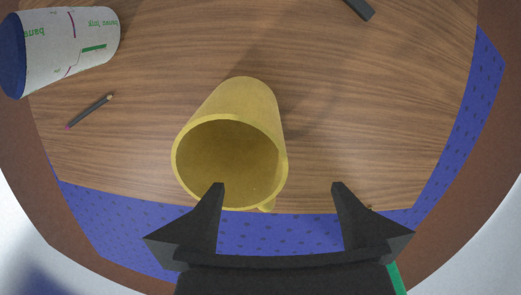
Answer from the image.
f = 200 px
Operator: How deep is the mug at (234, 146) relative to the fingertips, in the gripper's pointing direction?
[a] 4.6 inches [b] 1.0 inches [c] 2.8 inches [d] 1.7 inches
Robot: c
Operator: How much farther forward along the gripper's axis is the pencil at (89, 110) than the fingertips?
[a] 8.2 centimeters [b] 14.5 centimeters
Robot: a
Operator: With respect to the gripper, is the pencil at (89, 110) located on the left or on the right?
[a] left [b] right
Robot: a
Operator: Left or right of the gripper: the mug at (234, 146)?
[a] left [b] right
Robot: a
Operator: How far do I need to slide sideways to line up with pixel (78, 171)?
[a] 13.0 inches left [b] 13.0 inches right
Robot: a
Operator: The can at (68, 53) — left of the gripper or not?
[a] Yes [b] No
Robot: a
